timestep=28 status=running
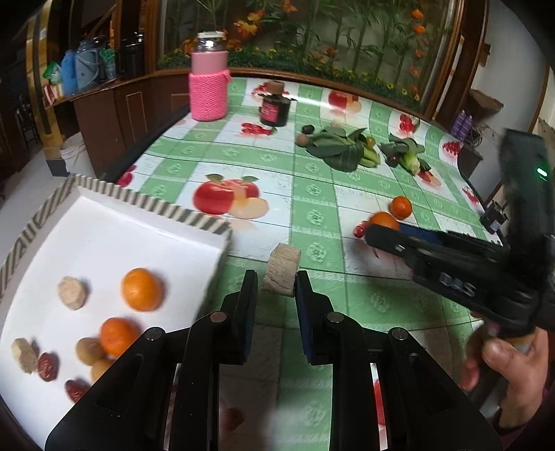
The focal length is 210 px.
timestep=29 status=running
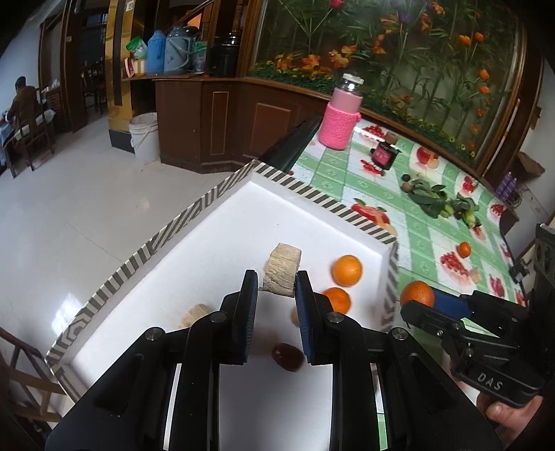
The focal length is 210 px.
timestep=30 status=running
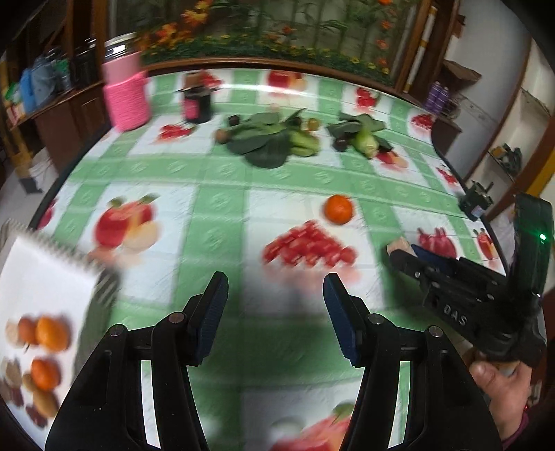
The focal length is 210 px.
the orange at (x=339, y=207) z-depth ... 21 cm
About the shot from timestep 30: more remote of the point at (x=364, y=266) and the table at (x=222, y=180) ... The table at (x=222, y=180)
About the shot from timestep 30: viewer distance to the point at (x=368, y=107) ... 43 cm
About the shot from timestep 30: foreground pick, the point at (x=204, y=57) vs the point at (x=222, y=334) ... The point at (x=222, y=334)
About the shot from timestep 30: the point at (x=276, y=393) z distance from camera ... 12 cm
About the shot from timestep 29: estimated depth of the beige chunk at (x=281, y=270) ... 11 cm
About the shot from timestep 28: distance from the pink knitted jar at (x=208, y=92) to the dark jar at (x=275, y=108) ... 13 cm
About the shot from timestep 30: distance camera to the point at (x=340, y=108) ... 43 cm
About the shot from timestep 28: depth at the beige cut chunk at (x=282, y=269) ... 11 cm
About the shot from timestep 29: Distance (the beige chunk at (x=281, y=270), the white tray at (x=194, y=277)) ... 11 cm
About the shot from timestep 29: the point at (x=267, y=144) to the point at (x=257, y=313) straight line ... 141 cm
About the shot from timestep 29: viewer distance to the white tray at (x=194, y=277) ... 19 cm
